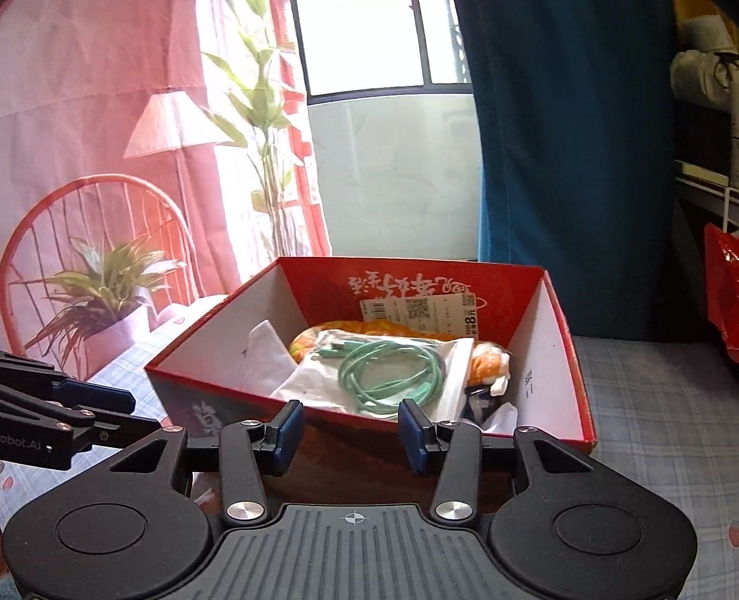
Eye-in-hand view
Which is the far one, the spot at pixel (414, 443) or the spot at pixel (319, 368)? Answer in a sentence. Measured from the camera, the farther of the spot at pixel (414, 443) and the spot at pixel (319, 368) is the spot at pixel (319, 368).
Find the depth of the spot at pixel (234, 372). Give it in m. Answer in a sentence. The spot at pixel (234, 372) appears at a camera distance of 0.318 meters.
Quick one: depth of the spot at pixel (468, 272) in m? Answer in a sentence. The spot at pixel (468, 272) sits 0.354 meters from the camera.
Work out whether the spot at pixel (329, 373) or the spot at pixel (539, 453) is the more distant one. Answer in a sentence. Given the spot at pixel (329, 373) and the spot at pixel (539, 453), the farther one from the lens is the spot at pixel (329, 373).
